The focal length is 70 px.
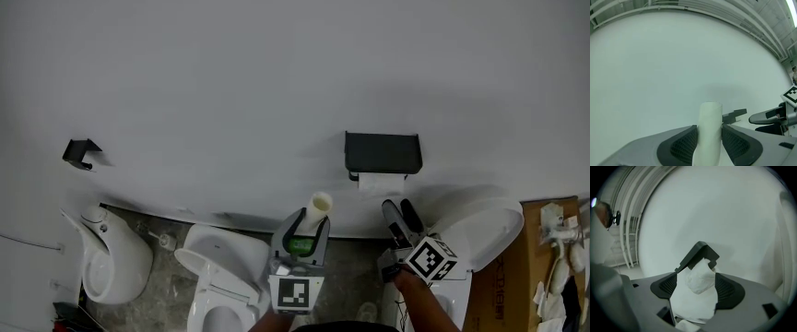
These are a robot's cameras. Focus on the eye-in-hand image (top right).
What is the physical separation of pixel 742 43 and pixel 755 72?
54.8 cm

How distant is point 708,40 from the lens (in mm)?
575

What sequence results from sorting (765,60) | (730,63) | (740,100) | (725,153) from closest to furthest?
(725,153), (740,100), (730,63), (765,60)

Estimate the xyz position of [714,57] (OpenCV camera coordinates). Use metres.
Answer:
(0.151, -0.193, 0.475)

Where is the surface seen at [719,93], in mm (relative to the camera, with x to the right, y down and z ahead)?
(137, 55, 343)

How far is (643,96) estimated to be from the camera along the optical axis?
10.98 inches

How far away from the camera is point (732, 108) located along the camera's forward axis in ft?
1.03

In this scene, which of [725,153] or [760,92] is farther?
[760,92]

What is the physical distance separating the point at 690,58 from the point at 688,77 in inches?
5.49

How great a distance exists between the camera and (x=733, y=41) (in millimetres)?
717

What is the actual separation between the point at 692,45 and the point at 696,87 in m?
0.34

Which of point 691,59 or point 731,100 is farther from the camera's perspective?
point 691,59

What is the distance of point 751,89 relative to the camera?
1.313ft

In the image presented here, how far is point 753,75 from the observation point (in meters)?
0.48

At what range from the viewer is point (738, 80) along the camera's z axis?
41.6 centimetres

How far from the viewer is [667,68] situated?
363mm

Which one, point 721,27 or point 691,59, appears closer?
point 691,59

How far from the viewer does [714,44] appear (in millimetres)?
565

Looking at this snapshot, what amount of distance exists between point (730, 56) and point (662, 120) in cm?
66.2

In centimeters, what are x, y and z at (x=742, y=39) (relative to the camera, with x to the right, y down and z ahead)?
(73.4, -72.2, 84.6)

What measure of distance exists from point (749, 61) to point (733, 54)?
23.2 cm

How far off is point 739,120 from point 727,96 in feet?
0.49

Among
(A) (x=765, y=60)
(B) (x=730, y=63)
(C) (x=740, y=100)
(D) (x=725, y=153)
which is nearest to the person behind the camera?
(D) (x=725, y=153)
